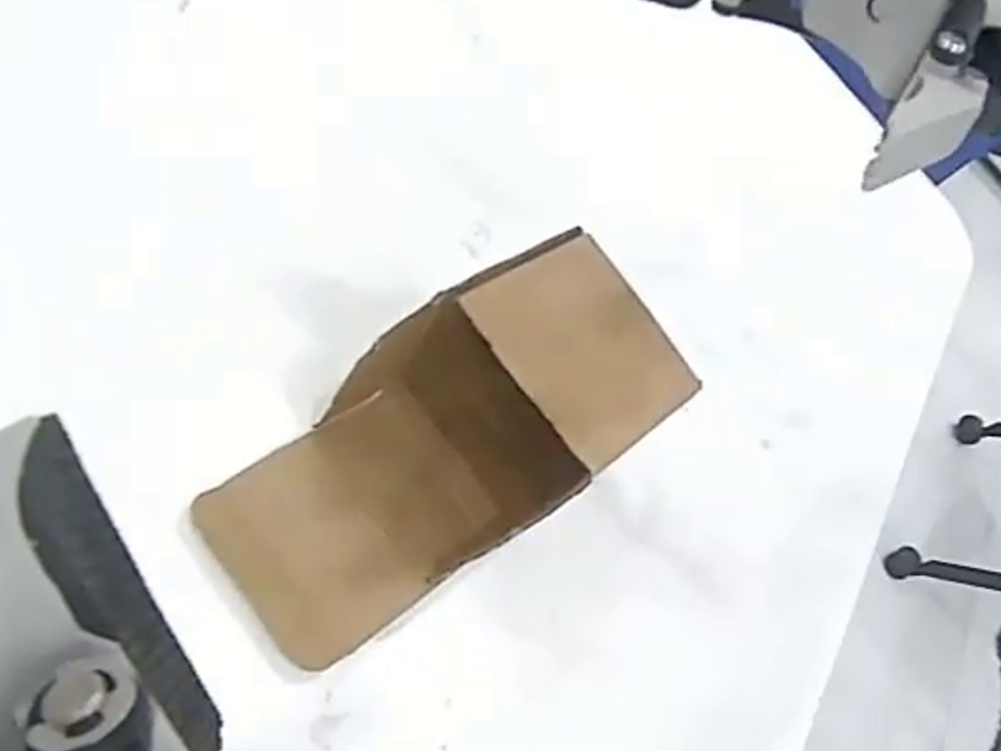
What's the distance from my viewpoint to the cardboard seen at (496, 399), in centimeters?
34.4
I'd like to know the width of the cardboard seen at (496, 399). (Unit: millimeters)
95
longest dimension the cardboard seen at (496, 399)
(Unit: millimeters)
187
